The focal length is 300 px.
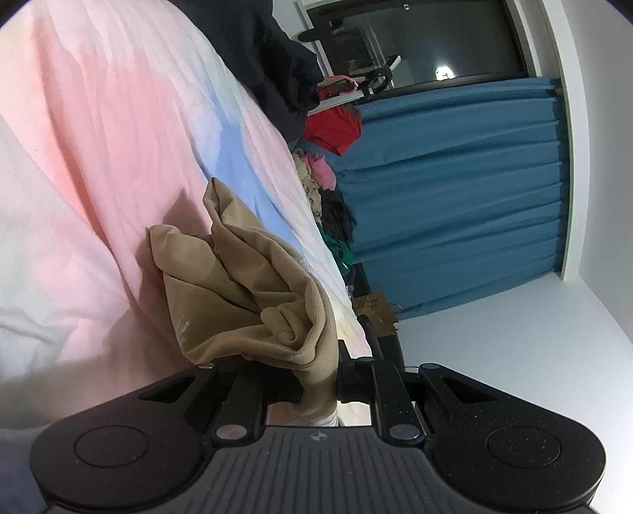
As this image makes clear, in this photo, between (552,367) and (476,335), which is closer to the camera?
(552,367)

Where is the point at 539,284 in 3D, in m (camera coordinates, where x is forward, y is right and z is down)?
(1.993, 1.870, 0.075)

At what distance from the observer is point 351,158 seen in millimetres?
1570

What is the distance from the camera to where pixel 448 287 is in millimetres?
2126

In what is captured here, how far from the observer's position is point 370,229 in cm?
185.3

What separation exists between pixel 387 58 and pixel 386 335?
1.819 meters

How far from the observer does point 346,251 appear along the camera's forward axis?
1.554 meters

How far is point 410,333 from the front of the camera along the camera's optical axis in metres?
2.177

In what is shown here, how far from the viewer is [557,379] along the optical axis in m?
1.366

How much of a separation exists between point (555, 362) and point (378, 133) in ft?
6.201

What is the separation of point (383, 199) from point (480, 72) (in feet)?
3.866

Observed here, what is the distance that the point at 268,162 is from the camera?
531mm

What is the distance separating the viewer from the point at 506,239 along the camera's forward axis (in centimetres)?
187.0

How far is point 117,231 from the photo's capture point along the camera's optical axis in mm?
158

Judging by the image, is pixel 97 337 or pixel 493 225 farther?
pixel 493 225

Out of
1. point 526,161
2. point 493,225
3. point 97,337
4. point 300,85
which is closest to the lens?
point 97,337

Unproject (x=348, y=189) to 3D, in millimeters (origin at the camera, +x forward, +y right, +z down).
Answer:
(1696, 173, -515)

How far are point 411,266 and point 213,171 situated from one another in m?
1.890

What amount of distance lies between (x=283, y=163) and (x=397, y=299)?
5.872 feet

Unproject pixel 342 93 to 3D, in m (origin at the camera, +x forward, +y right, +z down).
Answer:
(0.998, 0.090, -0.721)

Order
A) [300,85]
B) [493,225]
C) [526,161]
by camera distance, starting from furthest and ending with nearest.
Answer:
[493,225], [526,161], [300,85]

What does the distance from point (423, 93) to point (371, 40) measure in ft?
1.641

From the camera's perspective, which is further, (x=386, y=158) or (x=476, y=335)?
(x=476, y=335)
